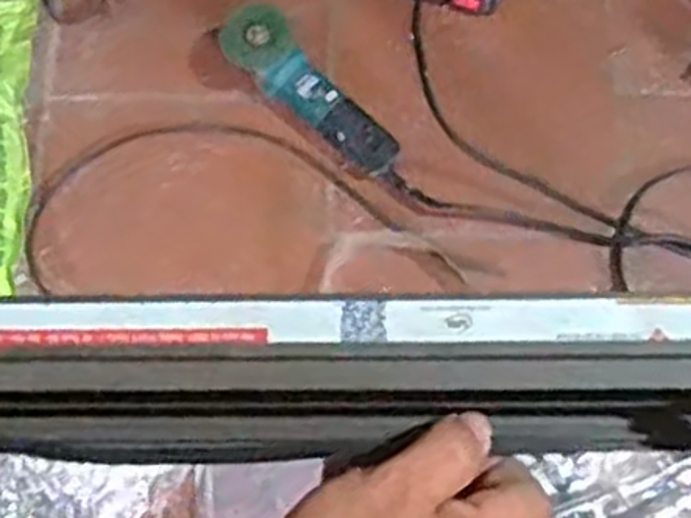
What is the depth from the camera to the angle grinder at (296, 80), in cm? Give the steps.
Edges: (231, 13), (391, 174)
Real size across the line of sight ≈ 30.9 cm
Size in pixels = √((391 − 231)² + (174 − 13)²) = 227 px
Focal length ≈ 1020 px
Distance = focal length × real size / size in pixels = 1020 × 30.9 / 227 = 138.8 cm
